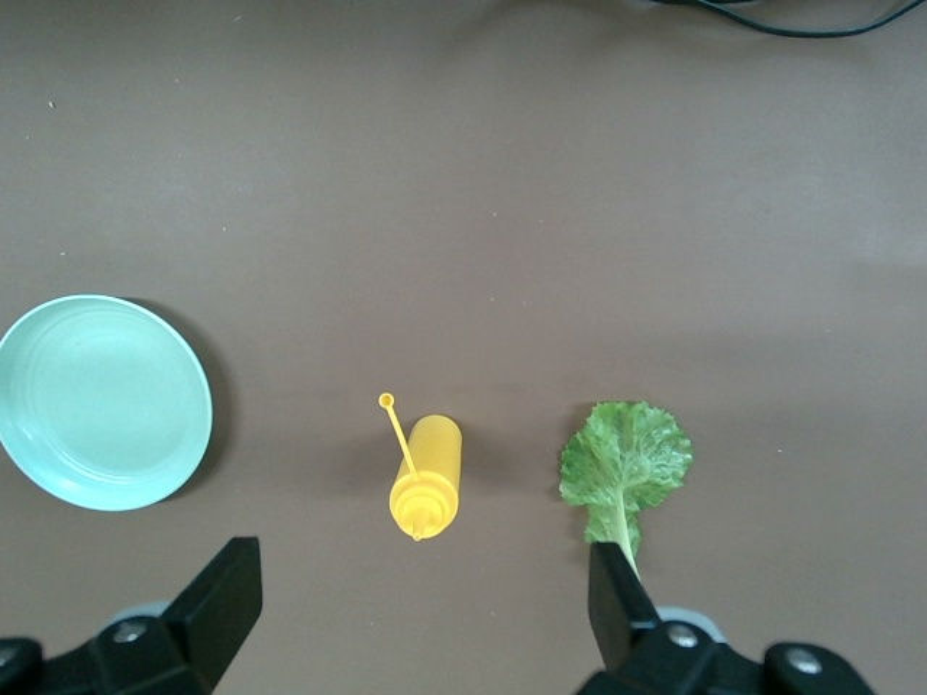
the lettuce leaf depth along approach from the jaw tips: 33.0 cm.
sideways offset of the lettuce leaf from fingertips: 15.7 cm right.
